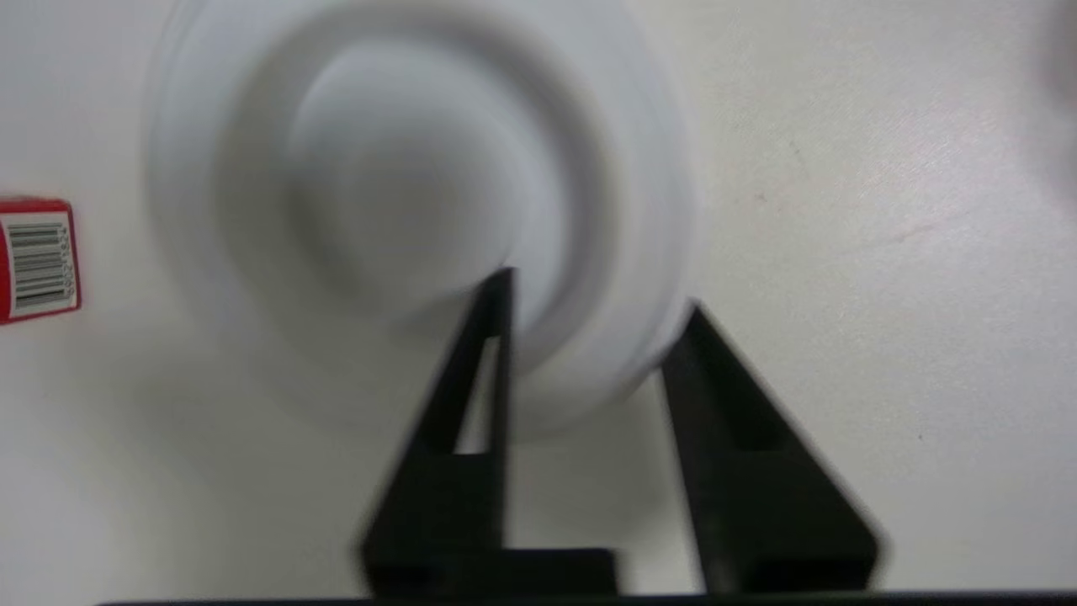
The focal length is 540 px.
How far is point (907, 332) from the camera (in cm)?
13.1
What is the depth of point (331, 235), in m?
0.19
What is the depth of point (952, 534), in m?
0.14
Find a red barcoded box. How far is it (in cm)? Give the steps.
Location: (35, 261)
Edge pixels: (41, 197), (41, 316)
Apparent size = 316 - 197 = 119 px
Physical size: about 3.4 cm
Distance = focal length * physical size / apparent size = 540 * 3.4 / 119 = 15.4 cm
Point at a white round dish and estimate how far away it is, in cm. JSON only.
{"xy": [405, 184], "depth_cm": 17.6}
